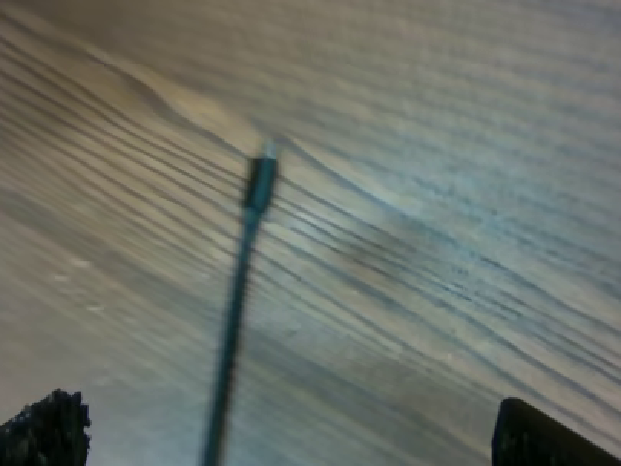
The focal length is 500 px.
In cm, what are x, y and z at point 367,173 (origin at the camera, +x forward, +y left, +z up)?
(19.2, -2.2, 2.3)

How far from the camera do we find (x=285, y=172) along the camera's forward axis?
19.6 centimetres

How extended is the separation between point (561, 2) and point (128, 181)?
0.183m

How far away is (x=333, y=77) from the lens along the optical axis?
0.197 metres

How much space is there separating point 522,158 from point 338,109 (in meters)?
0.071

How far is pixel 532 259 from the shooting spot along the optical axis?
18.2cm

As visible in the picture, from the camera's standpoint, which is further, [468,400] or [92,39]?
[92,39]

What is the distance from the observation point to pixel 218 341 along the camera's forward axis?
7.59 inches

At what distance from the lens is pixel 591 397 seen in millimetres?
175

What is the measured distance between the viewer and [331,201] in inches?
7.58

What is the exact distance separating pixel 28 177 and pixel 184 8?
0.323 feet

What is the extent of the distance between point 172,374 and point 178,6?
0.499 ft

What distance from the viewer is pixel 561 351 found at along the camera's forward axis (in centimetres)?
17.8

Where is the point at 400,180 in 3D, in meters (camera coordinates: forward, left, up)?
(0.190, -0.034, 0.020)

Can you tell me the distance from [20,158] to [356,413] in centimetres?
17.6

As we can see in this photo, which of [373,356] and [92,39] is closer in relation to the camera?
[373,356]

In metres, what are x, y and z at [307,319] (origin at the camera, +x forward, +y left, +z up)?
(0.190, 0.001, -0.033)

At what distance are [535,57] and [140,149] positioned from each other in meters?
0.159

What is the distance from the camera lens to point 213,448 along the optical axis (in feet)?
0.621

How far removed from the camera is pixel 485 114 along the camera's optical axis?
189mm
